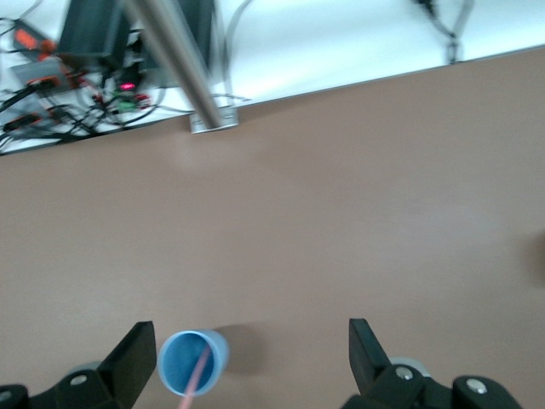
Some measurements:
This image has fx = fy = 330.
Could you tell me how far to the left or right the blue cup at 180,351 is from the fingers?
=> 12.4 centimetres left
How deep is the blue cup at 180,351 relative to the fingertips, in the gripper's pointing direction?
=> 29.9 centimetres
vertical gripper-frame offset to the blue cup at 180,351?
=> 19.0 centimetres down
